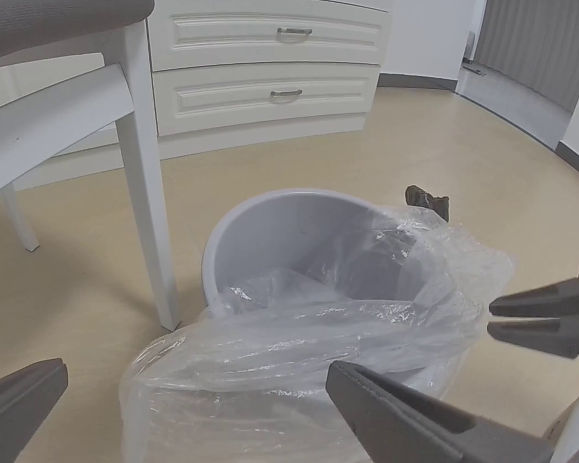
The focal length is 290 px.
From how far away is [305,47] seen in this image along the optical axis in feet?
2.512

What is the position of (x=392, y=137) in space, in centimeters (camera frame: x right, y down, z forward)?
(42.6, -36.4, 115.1)

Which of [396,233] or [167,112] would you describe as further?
[167,112]

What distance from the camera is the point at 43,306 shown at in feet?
1.201

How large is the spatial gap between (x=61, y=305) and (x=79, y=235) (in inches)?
7.30

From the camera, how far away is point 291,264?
0.379m

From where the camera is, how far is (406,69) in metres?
1.833

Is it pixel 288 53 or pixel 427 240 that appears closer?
pixel 427 240

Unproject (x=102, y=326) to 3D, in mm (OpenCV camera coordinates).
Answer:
(-286, 158, 378)

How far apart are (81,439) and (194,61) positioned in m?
0.805

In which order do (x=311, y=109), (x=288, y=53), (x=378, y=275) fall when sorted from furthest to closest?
(x=311, y=109) → (x=288, y=53) → (x=378, y=275)

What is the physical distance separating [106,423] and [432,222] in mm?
471

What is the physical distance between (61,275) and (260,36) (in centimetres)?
75.1

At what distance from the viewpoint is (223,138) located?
845mm

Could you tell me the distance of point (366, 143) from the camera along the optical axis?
3.489 feet

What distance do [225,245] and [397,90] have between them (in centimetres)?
197.6

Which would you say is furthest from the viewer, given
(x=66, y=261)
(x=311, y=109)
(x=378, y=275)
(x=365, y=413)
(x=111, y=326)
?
(x=311, y=109)

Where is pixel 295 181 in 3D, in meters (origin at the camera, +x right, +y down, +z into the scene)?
(0.019, -0.137, 0.797)

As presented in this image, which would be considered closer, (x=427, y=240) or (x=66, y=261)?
(x=427, y=240)

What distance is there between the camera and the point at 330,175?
84.5 cm

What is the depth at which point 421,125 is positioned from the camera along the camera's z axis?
1.353 m

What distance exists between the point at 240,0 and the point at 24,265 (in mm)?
796

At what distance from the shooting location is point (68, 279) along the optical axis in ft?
1.384
